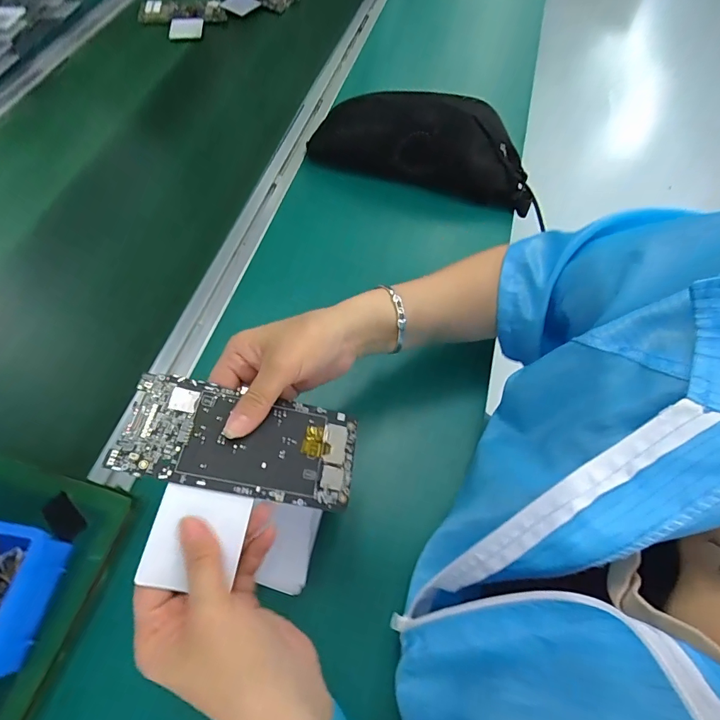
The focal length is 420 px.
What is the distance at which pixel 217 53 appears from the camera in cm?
80.7

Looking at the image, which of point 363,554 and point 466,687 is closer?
point 466,687

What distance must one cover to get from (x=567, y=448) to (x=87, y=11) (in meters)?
1.065

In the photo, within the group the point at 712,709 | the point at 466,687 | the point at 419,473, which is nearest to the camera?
the point at 712,709

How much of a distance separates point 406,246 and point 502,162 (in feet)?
0.576

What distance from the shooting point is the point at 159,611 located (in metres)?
0.232

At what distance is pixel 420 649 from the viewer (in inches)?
10.63

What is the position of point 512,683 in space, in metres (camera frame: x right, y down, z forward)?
(0.084, 0.178, 0.231)

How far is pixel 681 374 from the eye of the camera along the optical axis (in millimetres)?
218

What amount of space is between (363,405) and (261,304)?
347 mm

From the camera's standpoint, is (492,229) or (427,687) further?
(492,229)

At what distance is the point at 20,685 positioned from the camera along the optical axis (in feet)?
0.996

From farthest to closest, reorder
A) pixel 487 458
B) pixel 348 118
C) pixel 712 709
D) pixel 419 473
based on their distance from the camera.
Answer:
pixel 348 118 → pixel 419 473 → pixel 487 458 → pixel 712 709

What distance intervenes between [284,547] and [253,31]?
909mm

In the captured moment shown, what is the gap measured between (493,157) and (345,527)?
0.478m

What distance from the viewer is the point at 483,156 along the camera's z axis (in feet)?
1.726

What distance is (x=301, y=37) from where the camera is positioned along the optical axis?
808mm

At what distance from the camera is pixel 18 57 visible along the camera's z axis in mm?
661

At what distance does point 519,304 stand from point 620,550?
21.4cm

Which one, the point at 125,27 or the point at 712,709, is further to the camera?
the point at 125,27

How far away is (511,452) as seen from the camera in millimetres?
331

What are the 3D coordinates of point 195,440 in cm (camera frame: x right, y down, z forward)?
(-11.0, 5.4, 28.2)

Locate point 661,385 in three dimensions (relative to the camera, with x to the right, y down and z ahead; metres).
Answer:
(0.164, 0.014, 0.228)
